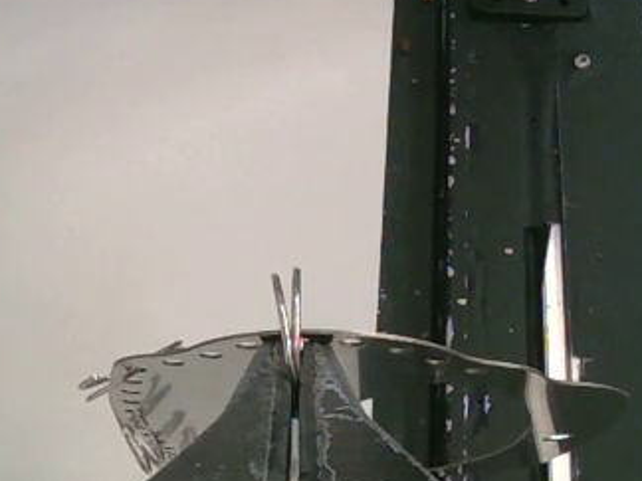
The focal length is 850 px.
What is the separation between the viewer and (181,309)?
436 mm

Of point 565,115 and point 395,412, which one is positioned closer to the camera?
point 395,412

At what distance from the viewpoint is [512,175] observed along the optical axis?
0.467 meters

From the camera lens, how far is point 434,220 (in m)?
0.464

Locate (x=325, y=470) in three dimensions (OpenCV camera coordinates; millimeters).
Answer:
(0, 24, 90)

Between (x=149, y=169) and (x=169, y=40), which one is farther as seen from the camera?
(x=169, y=40)

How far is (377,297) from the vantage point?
44.1 cm

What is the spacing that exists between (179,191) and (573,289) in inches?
8.47

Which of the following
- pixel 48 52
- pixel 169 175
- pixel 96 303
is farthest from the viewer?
pixel 48 52

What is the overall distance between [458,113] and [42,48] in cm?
24.9

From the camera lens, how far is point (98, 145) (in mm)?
478

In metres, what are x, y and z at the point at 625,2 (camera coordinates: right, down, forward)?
(0.182, -0.143, 0.516)

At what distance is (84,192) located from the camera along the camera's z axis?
0.465m

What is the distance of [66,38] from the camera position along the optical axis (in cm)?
51.1

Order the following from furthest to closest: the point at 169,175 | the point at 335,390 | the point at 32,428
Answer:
1. the point at 169,175
2. the point at 32,428
3. the point at 335,390

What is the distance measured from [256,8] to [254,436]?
1.489ft

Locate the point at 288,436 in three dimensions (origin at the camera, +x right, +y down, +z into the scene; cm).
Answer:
(-0.4, 2.4, 10.4)

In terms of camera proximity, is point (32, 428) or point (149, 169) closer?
point (32, 428)

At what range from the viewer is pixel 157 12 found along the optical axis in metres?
0.520

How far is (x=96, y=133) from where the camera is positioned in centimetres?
48.2

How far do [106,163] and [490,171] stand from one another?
212 millimetres

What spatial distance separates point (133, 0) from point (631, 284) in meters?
0.334

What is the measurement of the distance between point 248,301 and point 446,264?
0.343 feet
